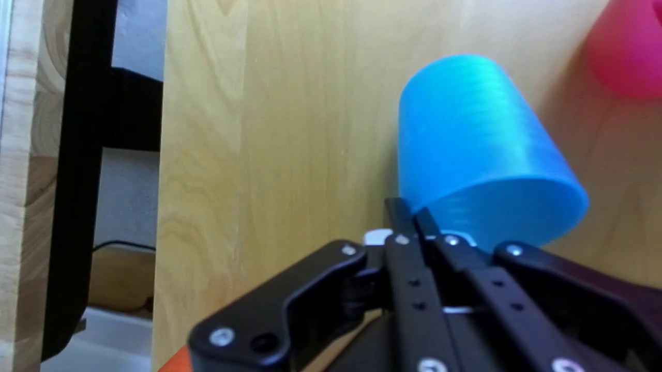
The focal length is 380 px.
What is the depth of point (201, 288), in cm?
27.9
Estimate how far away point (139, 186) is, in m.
1.209
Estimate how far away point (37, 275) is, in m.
0.379
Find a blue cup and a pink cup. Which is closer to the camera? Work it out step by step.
Blue cup: pixel (466, 119), depth ≈ 15.3 cm
Pink cup: pixel (628, 56), depth ≈ 17.3 cm
Compare the depths: 15.3 < 17.3
Answer: blue cup
